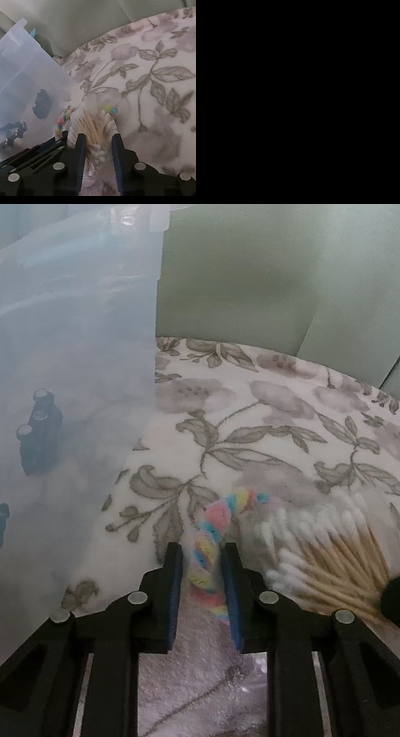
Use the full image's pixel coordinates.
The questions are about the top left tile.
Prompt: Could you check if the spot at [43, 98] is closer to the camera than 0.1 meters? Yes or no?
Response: no

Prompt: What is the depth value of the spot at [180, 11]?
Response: 0.192 meters

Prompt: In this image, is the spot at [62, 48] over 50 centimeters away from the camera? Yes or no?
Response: no

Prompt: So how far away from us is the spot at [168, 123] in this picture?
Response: 0.130 meters

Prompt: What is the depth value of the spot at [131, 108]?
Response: 0.171 meters

